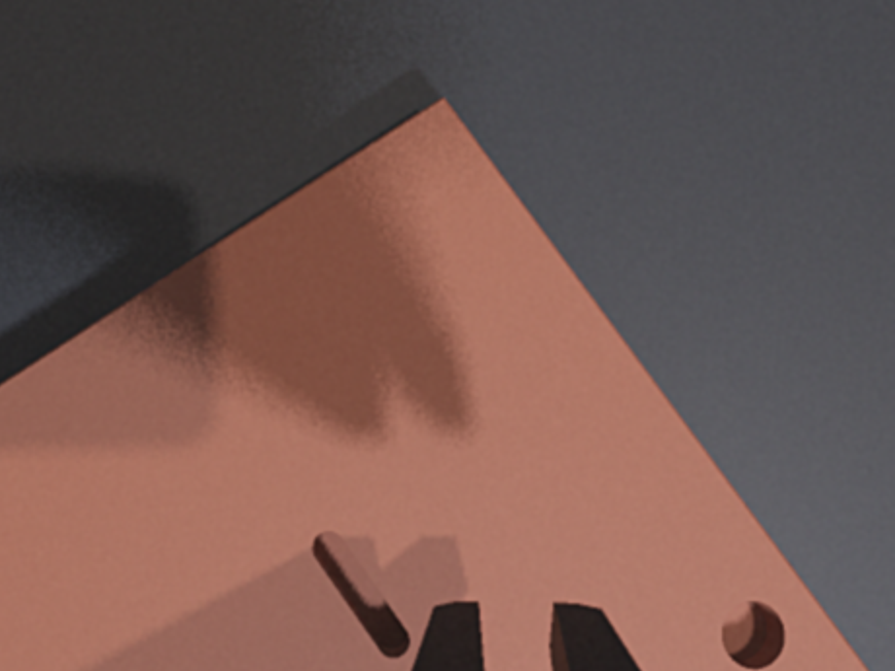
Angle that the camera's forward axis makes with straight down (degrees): 11
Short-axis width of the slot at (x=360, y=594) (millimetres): 5
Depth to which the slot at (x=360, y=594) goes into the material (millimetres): 6
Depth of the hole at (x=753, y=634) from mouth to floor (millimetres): 5
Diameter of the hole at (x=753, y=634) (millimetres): 10
